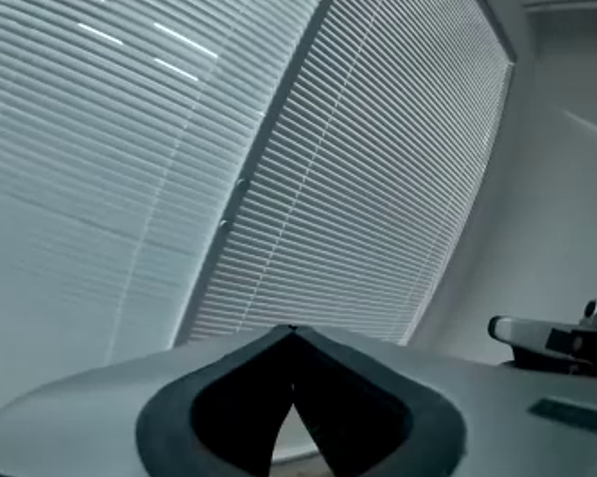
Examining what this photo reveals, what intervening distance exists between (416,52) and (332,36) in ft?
1.168

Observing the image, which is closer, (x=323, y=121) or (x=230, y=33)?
(x=230, y=33)

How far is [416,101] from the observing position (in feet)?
2.677

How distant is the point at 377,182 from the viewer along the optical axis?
2.786 feet

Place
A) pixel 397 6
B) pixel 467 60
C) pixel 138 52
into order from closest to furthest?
pixel 138 52
pixel 397 6
pixel 467 60

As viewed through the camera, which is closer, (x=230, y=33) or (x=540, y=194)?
(x=230, y=33)

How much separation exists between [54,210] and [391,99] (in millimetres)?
968

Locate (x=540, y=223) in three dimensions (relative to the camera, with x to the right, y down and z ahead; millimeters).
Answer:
(1163, -33, 1063)

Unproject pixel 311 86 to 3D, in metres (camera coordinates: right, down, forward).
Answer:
(0.035, -0.392, 0.631)

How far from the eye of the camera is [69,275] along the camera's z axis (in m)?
0.520

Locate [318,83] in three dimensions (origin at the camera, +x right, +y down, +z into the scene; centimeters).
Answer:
(5.5, -40.6, 63.6)

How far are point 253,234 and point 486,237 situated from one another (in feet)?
3.957

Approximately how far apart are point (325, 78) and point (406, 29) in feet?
1.261

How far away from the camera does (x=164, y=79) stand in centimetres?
47.8

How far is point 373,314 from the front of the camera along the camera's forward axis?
1.089 metres

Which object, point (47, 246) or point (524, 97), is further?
point (524, 97)

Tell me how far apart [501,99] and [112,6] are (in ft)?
5.308

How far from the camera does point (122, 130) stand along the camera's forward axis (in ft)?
1.571

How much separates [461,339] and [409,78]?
4.132 feet

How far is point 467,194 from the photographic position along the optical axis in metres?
1.146

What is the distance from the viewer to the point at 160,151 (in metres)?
0.533

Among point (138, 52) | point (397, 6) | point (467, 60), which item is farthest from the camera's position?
point (467, 60)

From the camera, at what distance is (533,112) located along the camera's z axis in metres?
1.060
